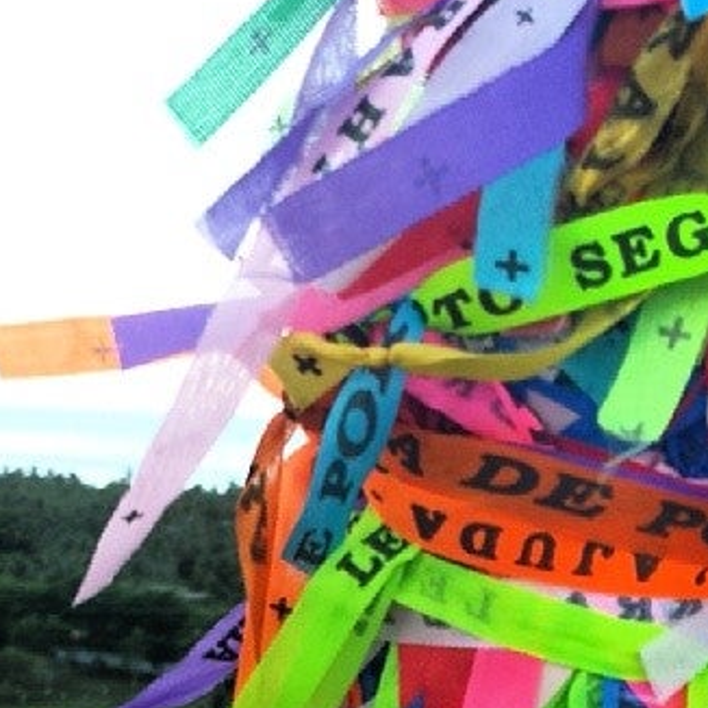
To grasp the purple ribbon at (x=437, y=157), the gripper must open about 17 mm.
The range from the camera to the purple ribbon at (x=437, y=157) is 524 mm.
